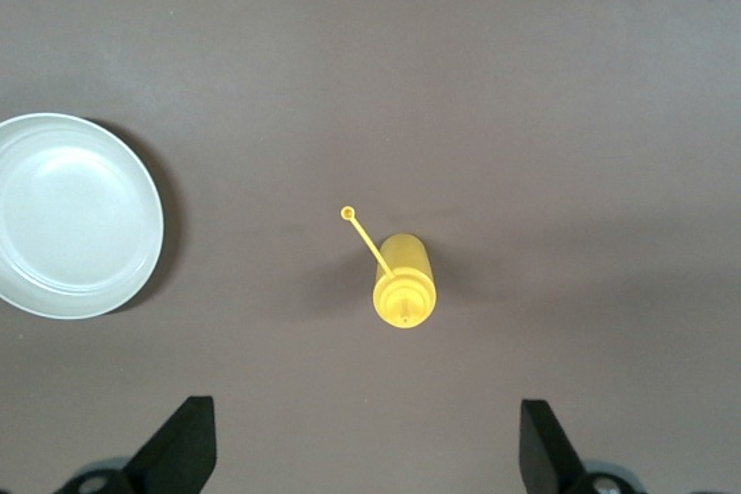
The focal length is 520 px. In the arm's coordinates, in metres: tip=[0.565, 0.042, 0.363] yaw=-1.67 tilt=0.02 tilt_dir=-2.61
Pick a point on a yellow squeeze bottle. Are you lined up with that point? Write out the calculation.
Yellow squeeze bottle: pixel (404, 292)
Where the gripper would land: (385, 259)
Gap right in the picture ≈ 0.014 m
Gap up in the picture ≈ -0.021 m
Picture right, in the arm's axes = (cos(yaw), sin(yaw)) = (cos(-1.67), sin(-1.67)) = (-0.099, -0.995)
Picture up, in the arm's axes = (-sin(yaw), cos(yaw)) = (0.995, -0.099)
Move = gap right * picture right + gap up * picture up = 0.014 * (-0.099, -0.995) + (-0.021) * (0.995, -0.099) = (-0.022, -0.012) m
New position = tip + move = (0.565, 0.042) + (-0.022, -0.012) = (0.543, 0.030) m
Length of the move = sqrt((-0.022)^2 + (-0.012)^2) = 0.025 m
Lined up (within 0.02 m)? 0.025 >= 0.02, so no
